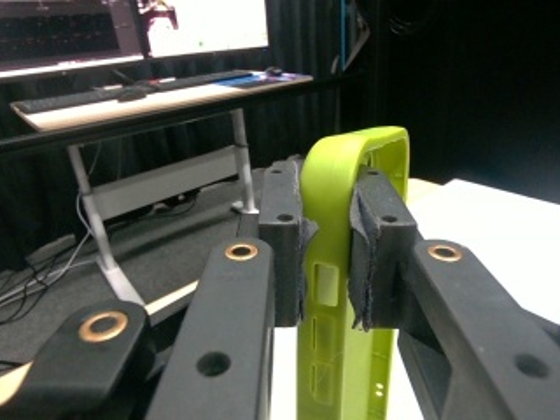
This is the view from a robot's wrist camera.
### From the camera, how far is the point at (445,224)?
0.55 m

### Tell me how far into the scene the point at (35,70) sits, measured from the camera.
1.32 m

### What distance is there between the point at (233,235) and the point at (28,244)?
0.96 m

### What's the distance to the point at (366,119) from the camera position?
1.58 m

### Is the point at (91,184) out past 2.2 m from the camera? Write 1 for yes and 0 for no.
0

